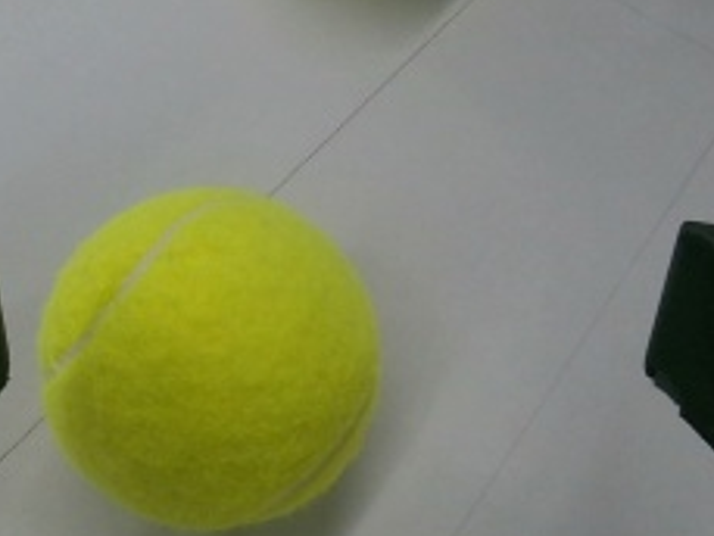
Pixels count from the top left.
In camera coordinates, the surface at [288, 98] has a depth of 21.1 cm.
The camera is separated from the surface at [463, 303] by 18.5 cm.
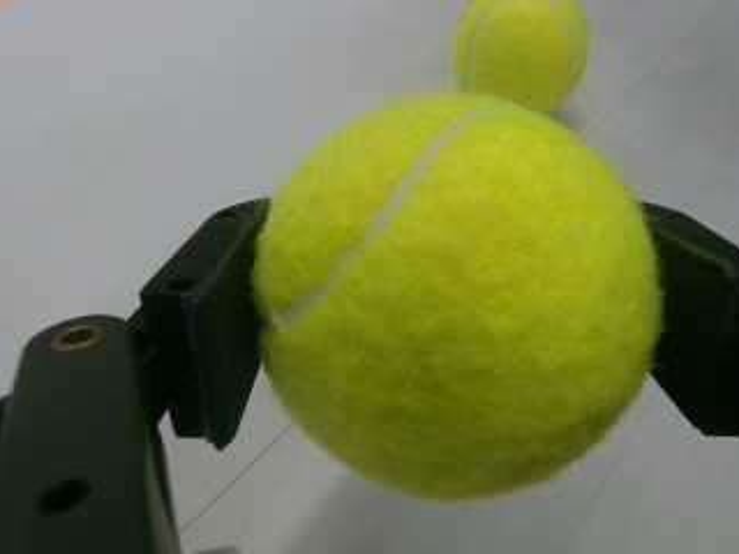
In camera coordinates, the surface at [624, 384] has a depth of 6.4 cm.
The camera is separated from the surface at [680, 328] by 8.2 cm.
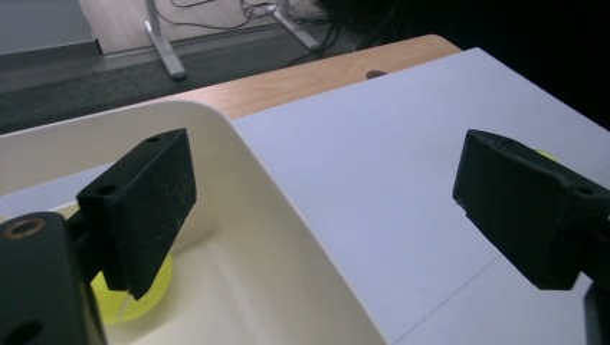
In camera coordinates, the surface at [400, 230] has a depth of 32.5 cm.
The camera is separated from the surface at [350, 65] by 56.1 cm.
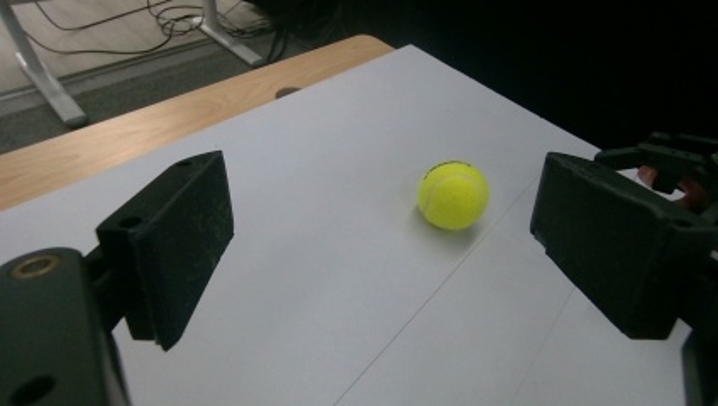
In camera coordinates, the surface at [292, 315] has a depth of 28.3 cm.
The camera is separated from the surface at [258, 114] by 44.5 cm.
